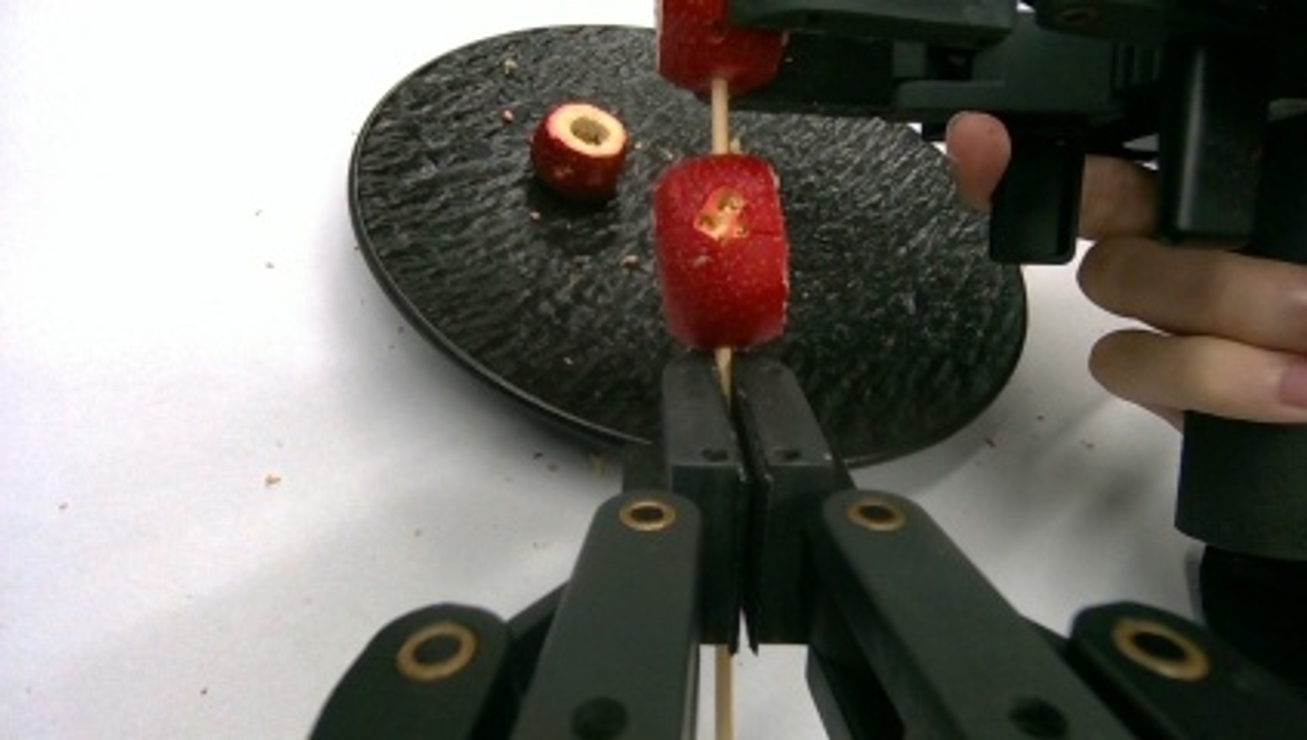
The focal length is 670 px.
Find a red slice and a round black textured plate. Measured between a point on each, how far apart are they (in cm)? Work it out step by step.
Red slice: pixel (719, 220), depth ≈ 8.7 cm
Round black textured plate: pixel (516, 269), depth ≈ 18.3 cm
Gap across the image ≈ 4.7 cm
Depth gap = 18.3 − 8.7 = 9.6 cm
Straight-line distance = √(gap across the image² + depth gap²) = √(4.7² + 9.6²) = 10.7 cm
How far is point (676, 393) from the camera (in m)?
0.09
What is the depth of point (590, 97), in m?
0.25
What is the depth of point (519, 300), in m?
0.17
